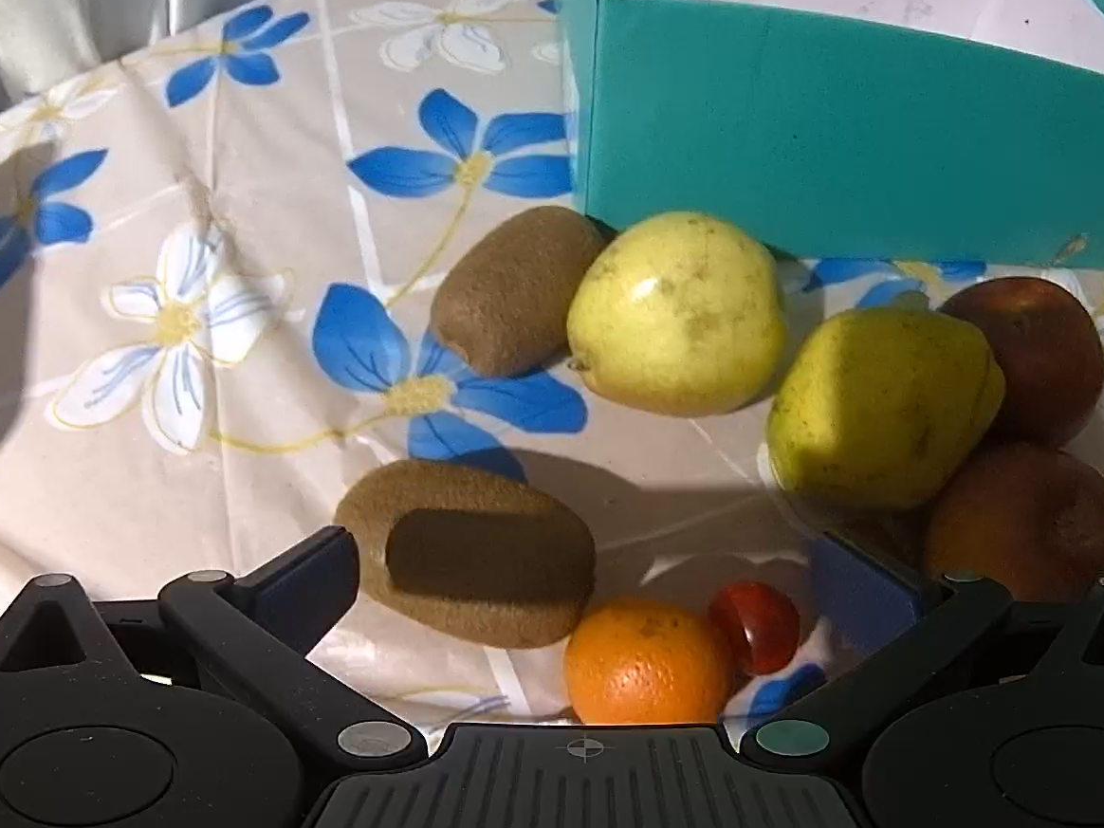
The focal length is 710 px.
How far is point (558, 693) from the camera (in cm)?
18.1
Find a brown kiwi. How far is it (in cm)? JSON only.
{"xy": [504, 303], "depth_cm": 21.6}
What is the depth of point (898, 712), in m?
0.064
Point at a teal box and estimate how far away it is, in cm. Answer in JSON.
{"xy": [830, 63], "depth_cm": 19.9}
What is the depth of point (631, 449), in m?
0.227
